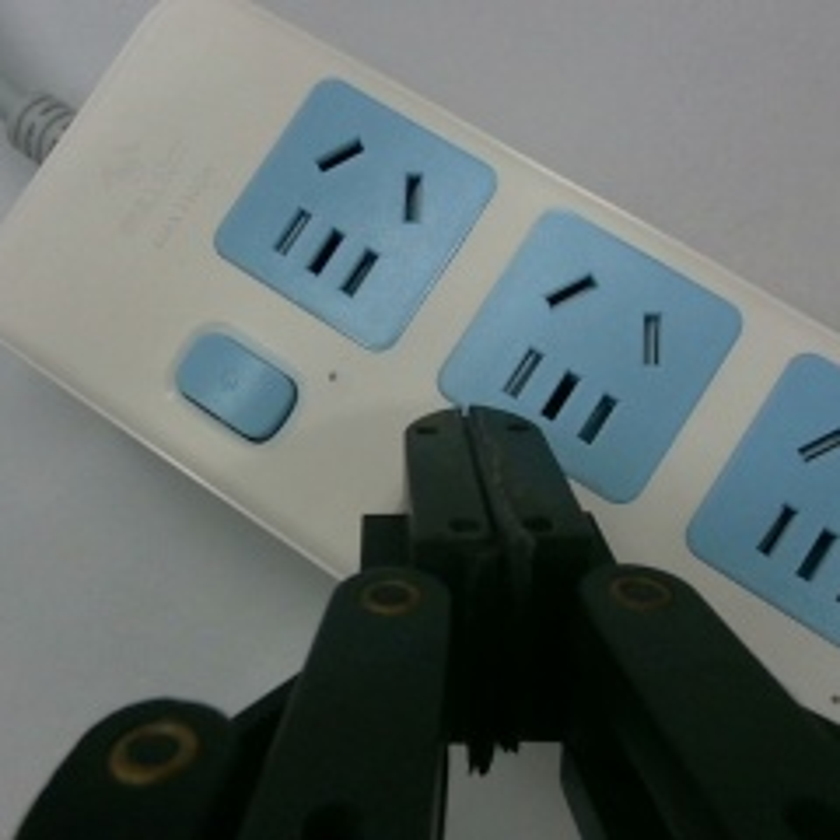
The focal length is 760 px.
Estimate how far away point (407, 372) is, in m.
0.115
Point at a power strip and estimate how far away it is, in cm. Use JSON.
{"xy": [288, 271], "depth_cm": 11.9}
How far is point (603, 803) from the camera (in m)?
0.068
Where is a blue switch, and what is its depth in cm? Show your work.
Position in the image: (232, 383)
Endpoints: (190, 355), (286, 419)
Apparent size = sqrt((286 - 190)**2 + (419 - 355)**2) = 115 px
Actual size ~ 1.8 cm
Depth = focal length * actual size / apparent size = 760 * 1.8 / 115 = 11.9 cm
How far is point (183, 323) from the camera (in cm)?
11.9
